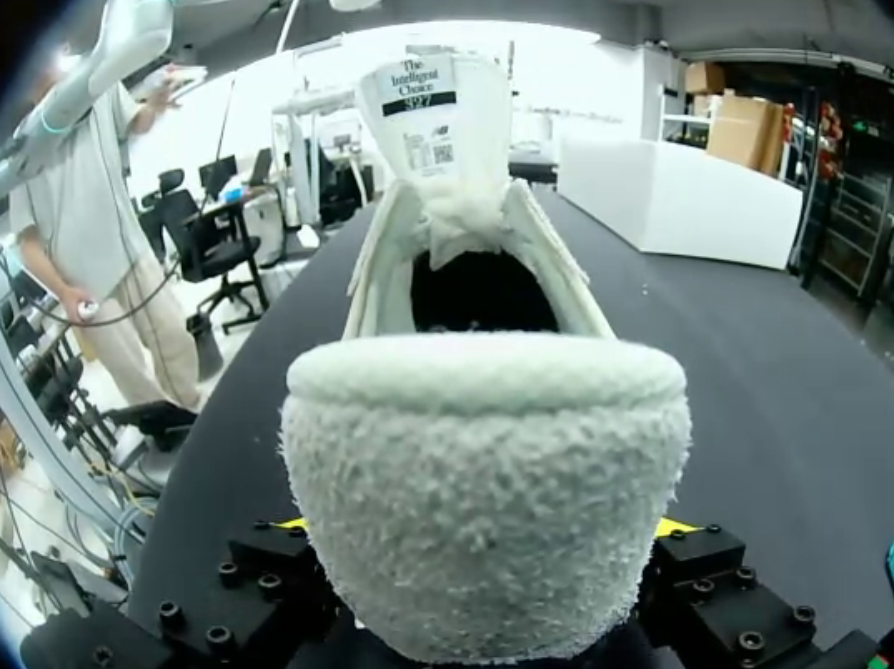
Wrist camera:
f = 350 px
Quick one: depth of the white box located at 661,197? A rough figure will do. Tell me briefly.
The depth is 337 millimeters.
